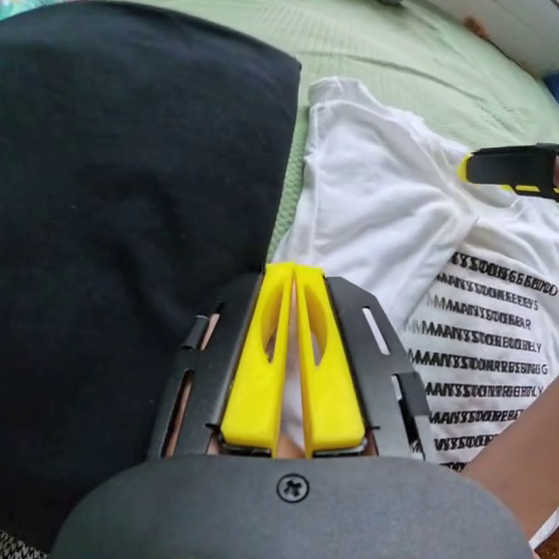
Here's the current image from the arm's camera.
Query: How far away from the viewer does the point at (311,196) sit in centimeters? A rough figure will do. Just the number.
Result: 24
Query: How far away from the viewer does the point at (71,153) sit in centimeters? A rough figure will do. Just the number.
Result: 12
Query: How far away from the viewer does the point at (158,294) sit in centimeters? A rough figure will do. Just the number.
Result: 14
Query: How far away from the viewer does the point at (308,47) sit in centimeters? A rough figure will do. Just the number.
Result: 37
